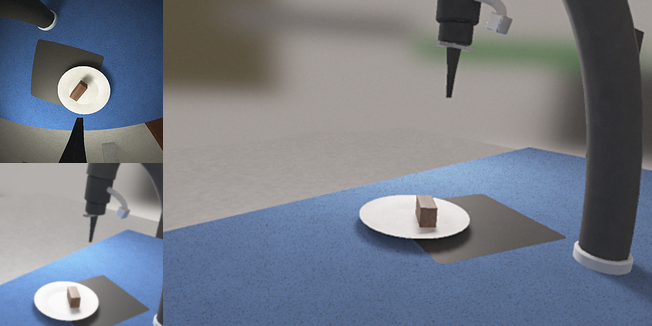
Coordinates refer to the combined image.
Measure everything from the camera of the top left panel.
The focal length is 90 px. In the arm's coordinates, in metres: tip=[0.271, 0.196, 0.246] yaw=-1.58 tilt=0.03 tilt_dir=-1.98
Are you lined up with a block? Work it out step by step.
Block: pixel (78, 90)
Where the gripper would land: (85, 75)
Error right in the picture: about -0.027 m
Error up in the picture: about -0.051 m
Picture right, in the arm's axes = (cos(yaw), sin(yaw)) = (cos(-1.58), sin(-1.58)) = (-0.009, -1.000)
Picture up, in the arm's axes = (-sin(yaw), cos(yaw)) = (1.000, -0.009)
Move = error right * picture right + error up * picture up = -0.027 * (-0.009, -1.000) + (-0.051) * (1.000, -0.009) = (-0.051, 0.027) m
Goal = tip + move = (0.271, 0.196) + (-0.051, 0.027) = (0.220, 0.223) m
Distance to move = sqrt((-0.051)^2 + 0.027^2) = 0.058 m
Lined up (within 0.02 m)? 0.058 >= 0.02, so no
